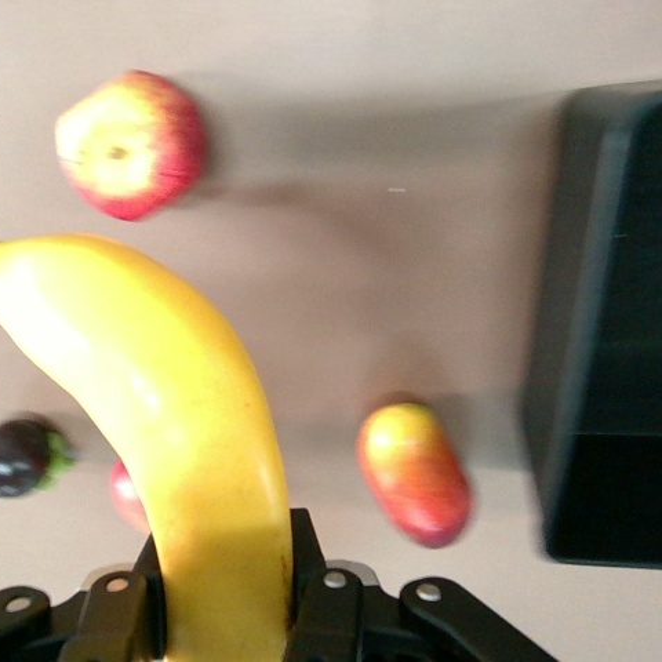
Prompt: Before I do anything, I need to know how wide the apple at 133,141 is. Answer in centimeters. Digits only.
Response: 7.7

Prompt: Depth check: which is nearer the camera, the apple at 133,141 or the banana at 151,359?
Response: banana

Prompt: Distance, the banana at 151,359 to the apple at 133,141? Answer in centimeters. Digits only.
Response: 18.4

